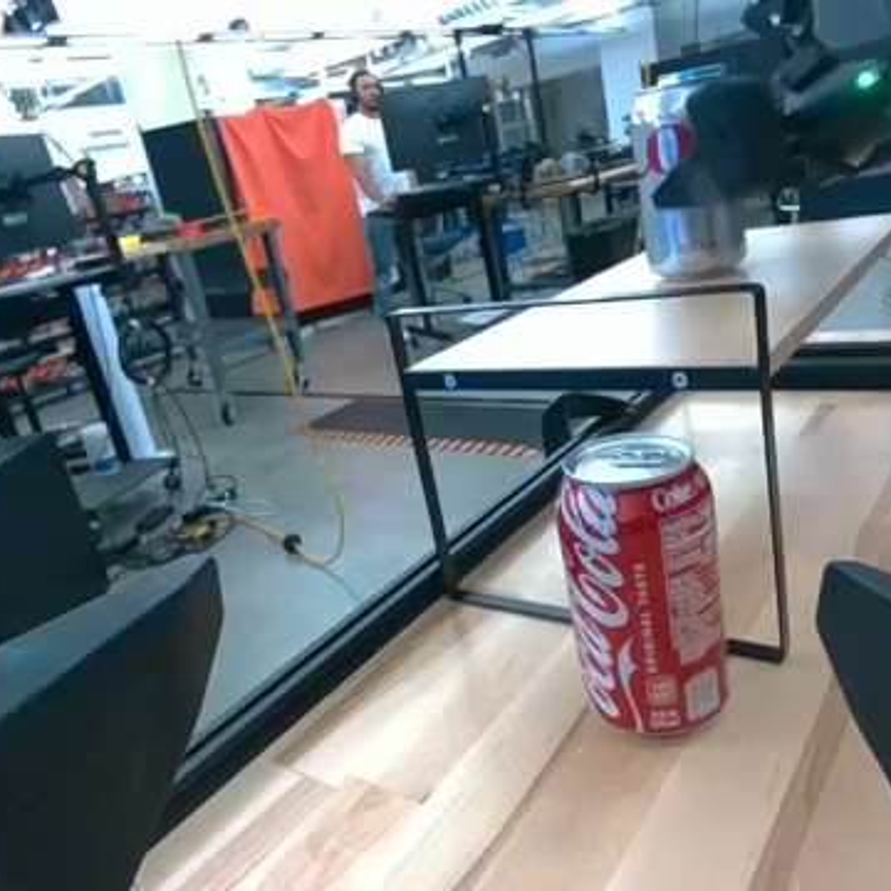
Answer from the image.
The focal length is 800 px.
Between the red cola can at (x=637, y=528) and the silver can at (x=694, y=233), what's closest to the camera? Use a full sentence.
Looking at the red cola can at (x=637, y=528) and the silver can at (x=694, y=233), what sits nearer the lens is the red cola can.
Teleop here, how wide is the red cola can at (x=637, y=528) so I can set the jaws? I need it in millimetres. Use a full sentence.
The physical width of the red cola can at (x=637, y=528) comes out to 60 mm.
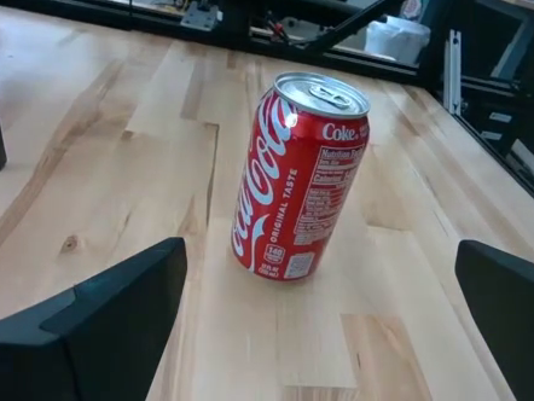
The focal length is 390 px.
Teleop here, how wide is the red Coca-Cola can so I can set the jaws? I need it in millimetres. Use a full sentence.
The physical width of the red Coca-Cola can comes out to 62 mm.
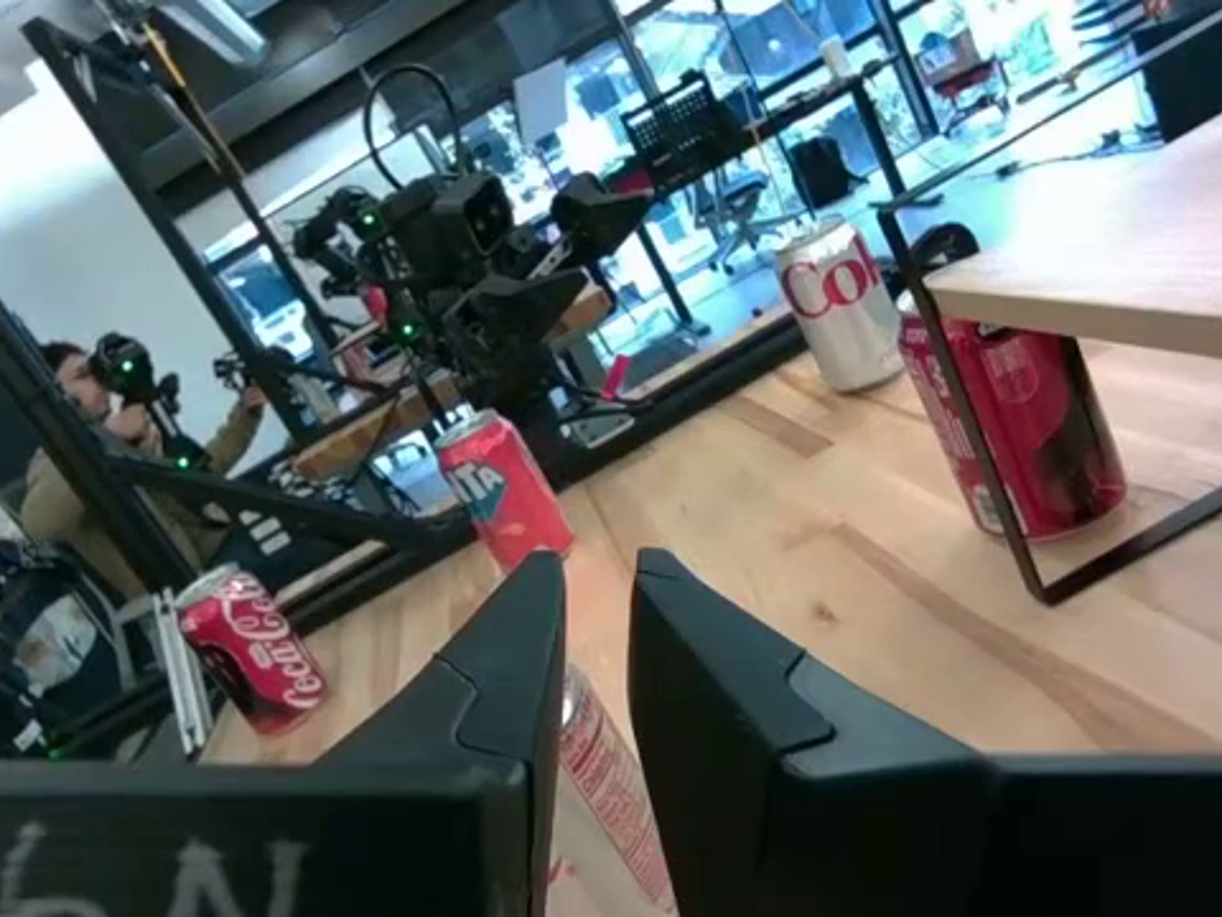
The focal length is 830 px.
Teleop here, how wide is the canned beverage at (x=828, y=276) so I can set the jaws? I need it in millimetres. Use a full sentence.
The physical width of the canned beverage at (x=828, y=276) comes out to 59 mm.
